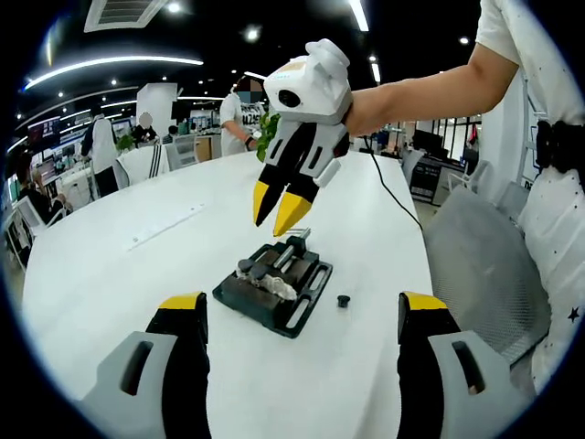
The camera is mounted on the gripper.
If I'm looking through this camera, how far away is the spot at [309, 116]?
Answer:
189 mm
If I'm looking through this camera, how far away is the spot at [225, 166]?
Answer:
1035 mm
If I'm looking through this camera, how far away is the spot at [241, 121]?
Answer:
1424 mm
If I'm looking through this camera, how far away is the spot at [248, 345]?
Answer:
191 mm
